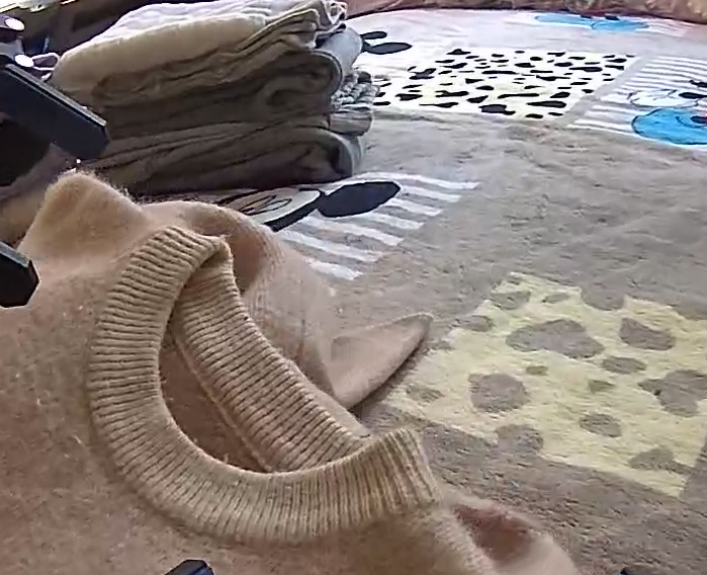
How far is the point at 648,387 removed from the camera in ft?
1.062

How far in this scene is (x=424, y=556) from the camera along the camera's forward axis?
0.173m

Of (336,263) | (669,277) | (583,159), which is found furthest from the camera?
(583,159)

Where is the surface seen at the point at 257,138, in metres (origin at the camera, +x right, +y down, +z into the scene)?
(-0.079, -0.123, 0.609)

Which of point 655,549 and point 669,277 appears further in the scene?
point 669,277

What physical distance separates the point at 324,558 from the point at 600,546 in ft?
0.393

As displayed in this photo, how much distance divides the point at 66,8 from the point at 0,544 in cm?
142.9

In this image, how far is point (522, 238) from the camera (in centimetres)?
46.1

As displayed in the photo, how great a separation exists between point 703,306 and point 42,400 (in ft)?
1.039

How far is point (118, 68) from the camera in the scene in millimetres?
602

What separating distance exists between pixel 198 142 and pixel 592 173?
12.51 inches

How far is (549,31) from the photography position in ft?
3.419

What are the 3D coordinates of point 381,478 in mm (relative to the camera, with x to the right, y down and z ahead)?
(7, 49, 190)

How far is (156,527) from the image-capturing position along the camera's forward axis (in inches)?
7.77

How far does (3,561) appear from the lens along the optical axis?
188 mm

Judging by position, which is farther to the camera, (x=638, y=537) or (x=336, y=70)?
(x=336, y=70)

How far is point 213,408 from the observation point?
0.231m

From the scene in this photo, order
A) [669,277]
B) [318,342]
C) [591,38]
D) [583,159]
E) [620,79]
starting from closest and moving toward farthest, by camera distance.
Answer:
[318,342], [669,277], [583,159], [620,79], [591,38]

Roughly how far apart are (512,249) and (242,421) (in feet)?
0.873

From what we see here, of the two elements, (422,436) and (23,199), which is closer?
(422,436)

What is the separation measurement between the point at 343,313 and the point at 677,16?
927 millimetres

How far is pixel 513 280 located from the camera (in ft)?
1.383

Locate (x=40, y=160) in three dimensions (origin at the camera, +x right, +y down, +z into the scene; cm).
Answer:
(-27.4, -11.8, 62.1)
